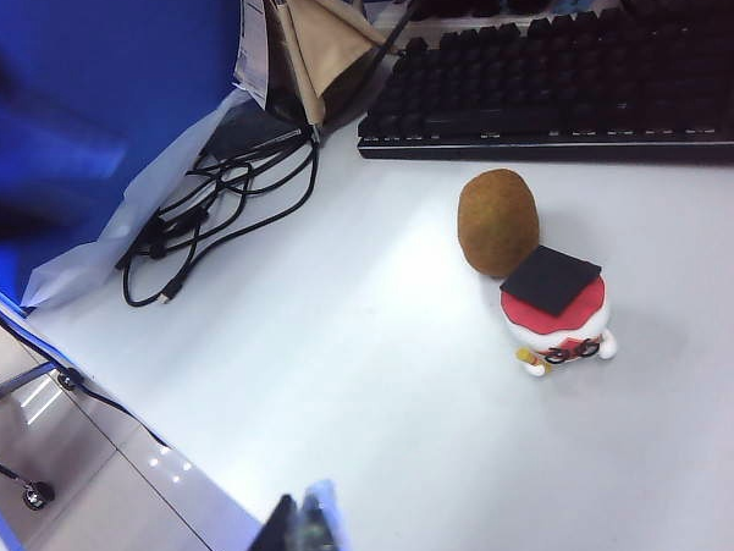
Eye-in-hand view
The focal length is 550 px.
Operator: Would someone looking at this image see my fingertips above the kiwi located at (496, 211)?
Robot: No.
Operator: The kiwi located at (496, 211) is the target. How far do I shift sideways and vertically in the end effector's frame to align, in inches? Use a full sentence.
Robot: In the end effector's frame, pointing the fingers straight at the kiwi located at (496, 211) calls for a shift of 3.7 in right and 2.4 in down.
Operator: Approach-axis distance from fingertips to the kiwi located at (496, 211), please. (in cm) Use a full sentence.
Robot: The forward offset of the kiwi located at (496, 211) from the gripper's fingertips along the gripper's pointing direction is 25.4 cm.
